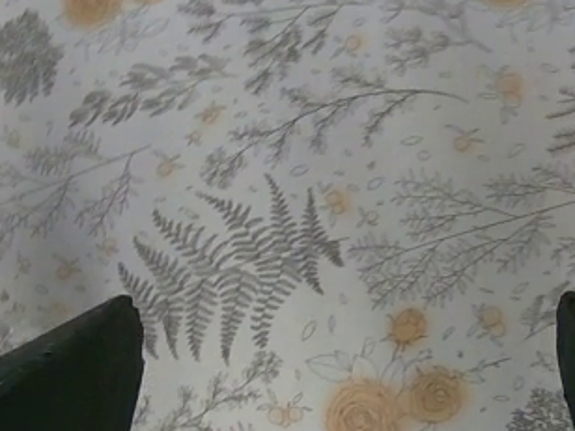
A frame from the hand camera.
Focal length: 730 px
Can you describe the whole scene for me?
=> A pale surface printed with grey ferns, leafy sprigs and soft orange flowers fills the view. Dark gripper parts show at the lower left and right edges, and nothing else seems to be resting on the surface.
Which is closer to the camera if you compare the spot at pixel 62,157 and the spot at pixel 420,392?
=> the spot at pixel 420,392
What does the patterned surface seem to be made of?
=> It looks like a thin printed covering, perhaps fabric or vinyl, though the photo doesn't make the material certain.
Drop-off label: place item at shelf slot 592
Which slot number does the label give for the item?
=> The label gives slot 592.
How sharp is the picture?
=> Slightly soft and low-resolution
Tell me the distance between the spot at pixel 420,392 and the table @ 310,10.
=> 23.3 centimeters
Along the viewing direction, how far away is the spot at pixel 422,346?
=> 39.1 centimeters
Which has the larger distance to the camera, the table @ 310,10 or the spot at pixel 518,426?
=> the table @ 310,10
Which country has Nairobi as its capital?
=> Nairobi is the capital of Kenya.
